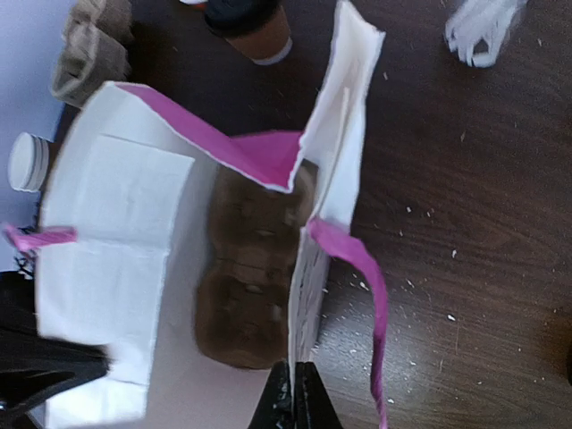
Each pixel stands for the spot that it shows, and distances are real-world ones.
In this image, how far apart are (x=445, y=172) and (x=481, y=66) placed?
0.462ft

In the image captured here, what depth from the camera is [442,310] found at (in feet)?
0.914

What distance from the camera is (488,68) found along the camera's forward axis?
27.3 cm

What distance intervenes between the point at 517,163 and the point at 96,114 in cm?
35.9

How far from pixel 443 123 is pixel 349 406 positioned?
1.094 feet

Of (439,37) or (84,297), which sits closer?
(84,297)

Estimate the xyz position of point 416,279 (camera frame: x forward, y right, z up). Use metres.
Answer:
(0.289, 0.129, -0.069)

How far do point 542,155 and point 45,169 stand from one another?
64.7 centimetres

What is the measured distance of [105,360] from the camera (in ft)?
0.341

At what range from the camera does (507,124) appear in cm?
26.7

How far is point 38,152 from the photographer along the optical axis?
0.328m

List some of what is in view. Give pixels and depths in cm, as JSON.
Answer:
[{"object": "takeout coffee", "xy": [255, 31], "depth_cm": 26.6}]

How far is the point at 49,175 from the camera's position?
0.353 m

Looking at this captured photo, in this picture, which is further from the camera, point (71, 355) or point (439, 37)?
point (439, 37)

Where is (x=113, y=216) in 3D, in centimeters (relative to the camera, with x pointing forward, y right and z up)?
(9.8, -6.4, -0.2)

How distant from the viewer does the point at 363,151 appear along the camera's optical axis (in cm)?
31.1

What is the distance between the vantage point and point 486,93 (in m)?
0.274

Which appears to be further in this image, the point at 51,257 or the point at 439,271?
the point at 439,271
